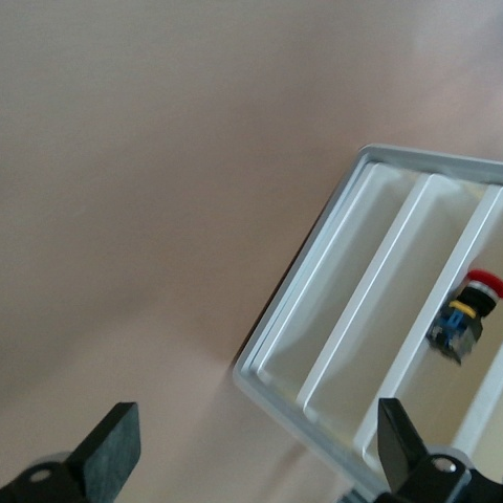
[request] Tell me whether the drawer at x=394, y=305 is left or right of the end effector.
[reply] right
[request] Distance from the jaw tips to the drawer at x=394, y=305 along the approach axis, in meters? Digits only.
[reply] 0.216
